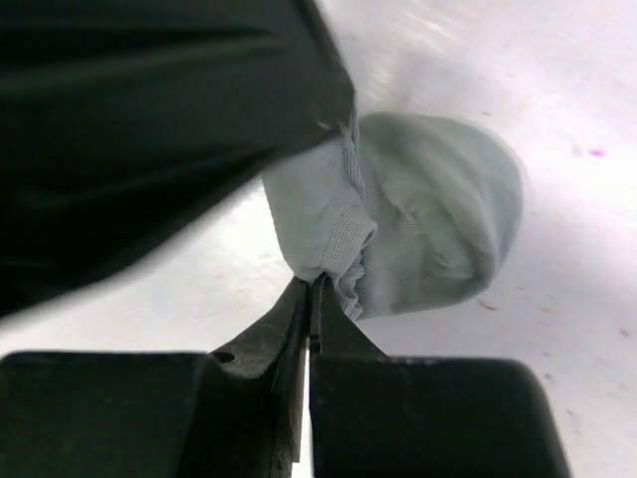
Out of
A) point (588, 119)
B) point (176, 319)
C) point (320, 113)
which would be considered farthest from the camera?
point (176, 319)

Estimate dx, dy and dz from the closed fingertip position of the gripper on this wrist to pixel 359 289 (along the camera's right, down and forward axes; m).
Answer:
(0.019, 0.003, 0.011)

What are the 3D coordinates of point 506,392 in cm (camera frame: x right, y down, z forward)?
(1.5, 1.3, 3.2)

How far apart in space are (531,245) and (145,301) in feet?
0.583

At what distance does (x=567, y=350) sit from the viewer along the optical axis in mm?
148

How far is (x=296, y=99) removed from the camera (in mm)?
80

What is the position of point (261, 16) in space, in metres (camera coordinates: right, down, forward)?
(-0.011, -0.038, 0.066)

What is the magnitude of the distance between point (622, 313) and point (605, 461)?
2.37 inches

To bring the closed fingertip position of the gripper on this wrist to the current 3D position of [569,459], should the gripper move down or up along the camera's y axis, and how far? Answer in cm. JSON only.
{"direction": "down", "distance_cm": 7.0}

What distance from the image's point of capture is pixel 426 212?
14.9 cm

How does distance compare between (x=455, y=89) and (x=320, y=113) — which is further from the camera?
(x=455, y=89)

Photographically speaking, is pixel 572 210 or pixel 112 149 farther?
pixel 572 210

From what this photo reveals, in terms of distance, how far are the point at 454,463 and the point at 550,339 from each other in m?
0.144

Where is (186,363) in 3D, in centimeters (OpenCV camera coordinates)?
(-1.2, 1.1, 3.3)

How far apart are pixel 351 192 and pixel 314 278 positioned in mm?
35

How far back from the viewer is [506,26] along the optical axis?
0.136m

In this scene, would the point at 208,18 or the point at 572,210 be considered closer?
the point at 208,18

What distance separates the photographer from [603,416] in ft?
0.486

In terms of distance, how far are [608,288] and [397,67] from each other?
0.113 metres

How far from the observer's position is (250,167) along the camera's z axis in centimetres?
7.4

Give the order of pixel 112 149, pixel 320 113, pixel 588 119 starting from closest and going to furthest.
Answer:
1. pixel 112 149
2. pixel 320 113
3. pixel 588 119

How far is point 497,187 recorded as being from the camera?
14.3 cm

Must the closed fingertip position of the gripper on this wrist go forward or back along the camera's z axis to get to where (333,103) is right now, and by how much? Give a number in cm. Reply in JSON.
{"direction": "back", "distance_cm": 5.5}

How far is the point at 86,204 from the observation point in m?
0.055

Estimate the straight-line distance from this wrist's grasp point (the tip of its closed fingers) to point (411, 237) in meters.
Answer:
0.043

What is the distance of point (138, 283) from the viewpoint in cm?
19.5

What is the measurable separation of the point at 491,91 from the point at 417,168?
38mm
